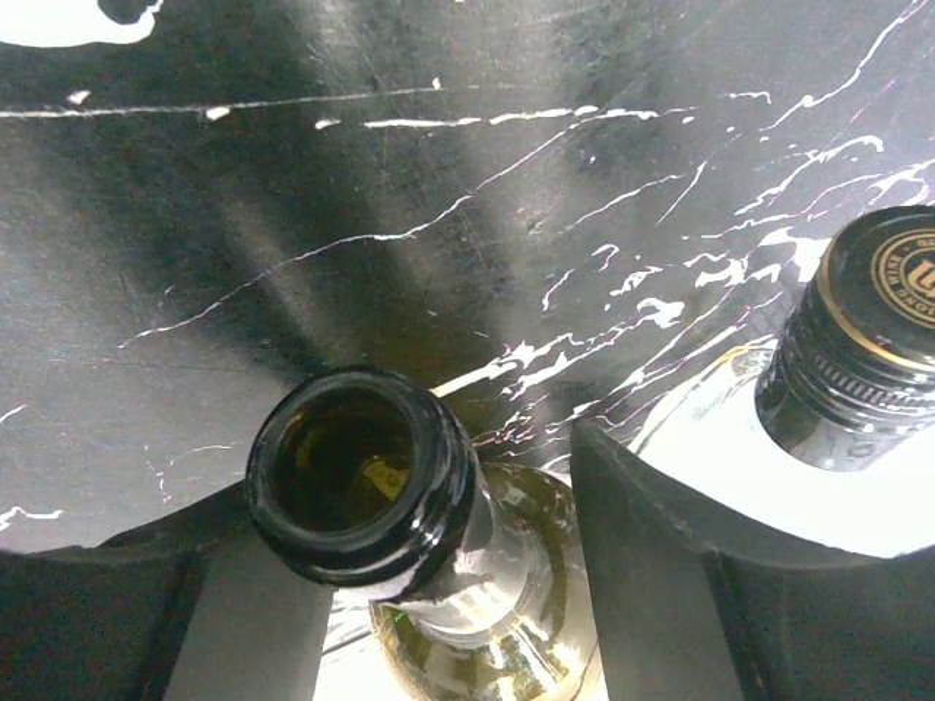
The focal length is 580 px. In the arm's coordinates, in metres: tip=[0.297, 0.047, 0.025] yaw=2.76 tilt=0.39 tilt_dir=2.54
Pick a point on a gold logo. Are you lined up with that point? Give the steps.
Gold logo: at (903, 262)
Where the gripper would land: (445, 393)
Gap right in the picture ≈ 0.055 m
Gap up in the picture ≈ 0.074 m
Picture right, in the arm's axes = (cos(yaw), sin(yaw)) = (cos(2.76), sin(2.76)) = (-0.928, 0.372)
Picture up, in the arm's axes = (-sin(yaw), cos(yaw)) = (-0.372, -0.928)
Move = gap right × picture right + gap up × picture up = 0.055 × (-0.928, 0.372) + 0.074 × (-0.372, -0.928) = (-0.079, -0.048) m
Goal = tip + move = (0.297, 0.047) + (-0.079, -0.048) = (0.218, -0.001) m
Distance to move = √((-0.079)² + (-0.048)²) = 0.092 m
Lined up (within 0.02 m)? 0.092 ≥ 0.02, so no
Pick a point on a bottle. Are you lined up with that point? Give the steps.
Bottle: at (387, 536)
Where the gripper would land: (445, 393)
Gap right in the picture ≈ -0.026 m
Gap up in the picture ≈ 0.061 m (as if seen from straight overhead; perspective puts the point's pixel below the landing spot)
Picture right, in the arm's axes = (cos(yaw), sin(yaw)) = (cos(2.76), sin(2.76)) = (-0.928, 0.372)
Picture up, in the arm's axes = (-sin(yaw), cos(yaw)) = (-0.372, -0.928)
Move = gap right × picture right + gap up × picture up = -0.026 × (-0.928, 0.372) + 0.061 × (-0.372, -0.928) = (0.001, -0.066) m
Goal = tip + move = (0.297, 0.047) + (0.001, -0.066) = (0.298, -0.019) m
Distance to move = √(0.001² + (-0.066)²) = 0.066 m
Lined up (within 0.02 m)? 0.066 ≥ 0.02, so no
